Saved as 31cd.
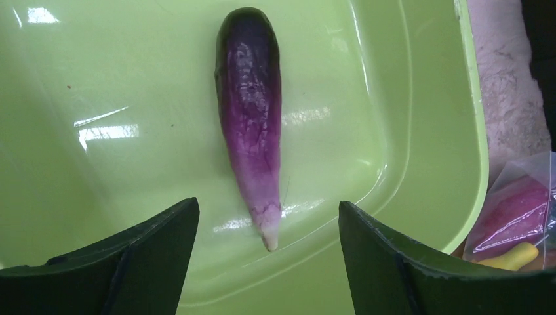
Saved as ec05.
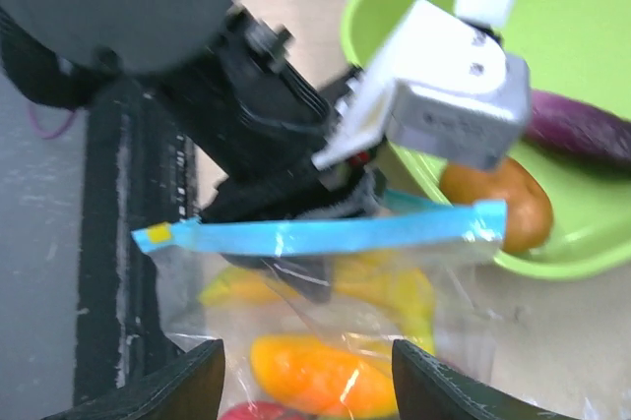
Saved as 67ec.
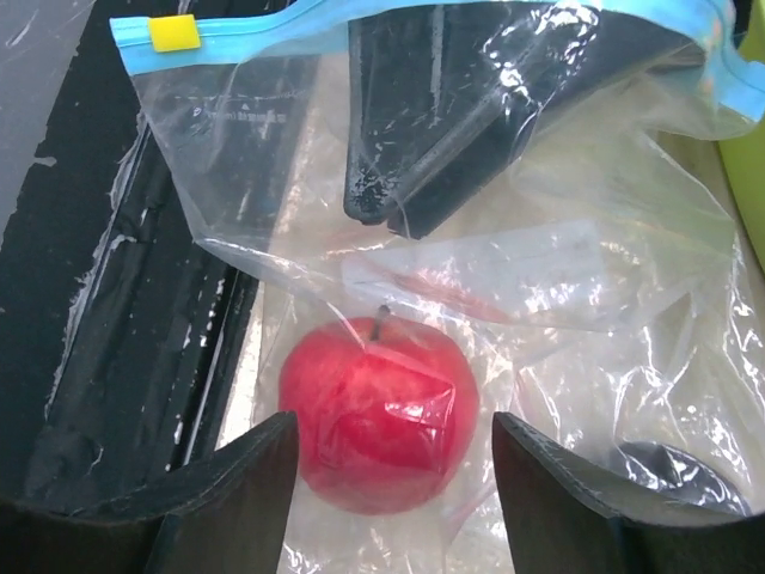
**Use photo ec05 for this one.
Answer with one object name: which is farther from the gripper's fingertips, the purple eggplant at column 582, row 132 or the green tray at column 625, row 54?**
green tray

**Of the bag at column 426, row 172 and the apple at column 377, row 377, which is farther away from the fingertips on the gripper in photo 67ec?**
bag

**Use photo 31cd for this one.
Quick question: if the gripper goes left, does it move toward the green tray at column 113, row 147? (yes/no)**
Yes.

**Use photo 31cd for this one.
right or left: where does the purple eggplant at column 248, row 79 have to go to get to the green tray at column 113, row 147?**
left

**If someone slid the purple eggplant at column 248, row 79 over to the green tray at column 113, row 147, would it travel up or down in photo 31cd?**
down

